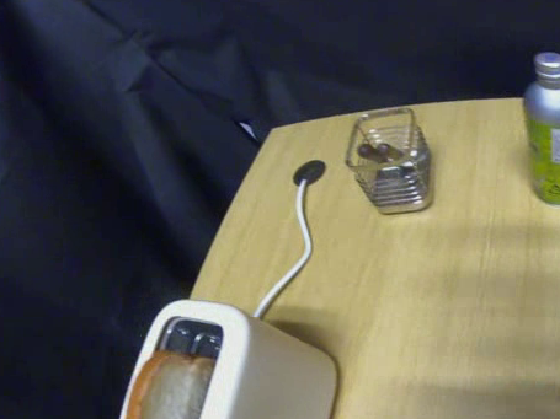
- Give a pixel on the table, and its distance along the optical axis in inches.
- [481, 325], 13 inches
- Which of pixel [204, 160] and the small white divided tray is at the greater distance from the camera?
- I don't see any small white divided tray in this image.
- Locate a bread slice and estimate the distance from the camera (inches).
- [170, 408], 10 inches
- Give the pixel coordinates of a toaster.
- [223, 411]
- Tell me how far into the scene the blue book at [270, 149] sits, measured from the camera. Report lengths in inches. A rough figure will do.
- I don't see the blue book anywhere in the frame.
